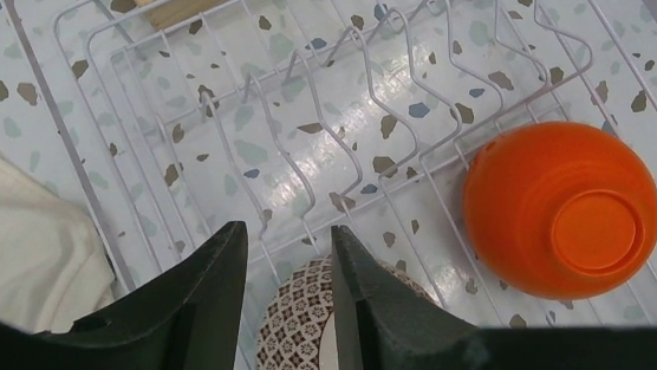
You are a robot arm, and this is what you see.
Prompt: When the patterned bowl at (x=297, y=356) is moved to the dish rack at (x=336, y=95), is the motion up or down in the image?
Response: up

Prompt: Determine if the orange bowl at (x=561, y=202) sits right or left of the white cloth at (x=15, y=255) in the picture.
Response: right

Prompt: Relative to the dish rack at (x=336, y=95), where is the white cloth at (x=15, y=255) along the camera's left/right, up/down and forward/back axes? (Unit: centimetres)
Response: left 20.6 cm / down 10.9 cm / back 5.5 cm

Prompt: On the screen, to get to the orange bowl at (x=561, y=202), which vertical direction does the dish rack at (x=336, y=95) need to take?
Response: down

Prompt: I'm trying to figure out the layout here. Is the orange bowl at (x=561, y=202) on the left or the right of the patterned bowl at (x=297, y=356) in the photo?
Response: right

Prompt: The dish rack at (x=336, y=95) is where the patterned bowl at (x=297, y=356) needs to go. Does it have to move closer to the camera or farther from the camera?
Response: farther

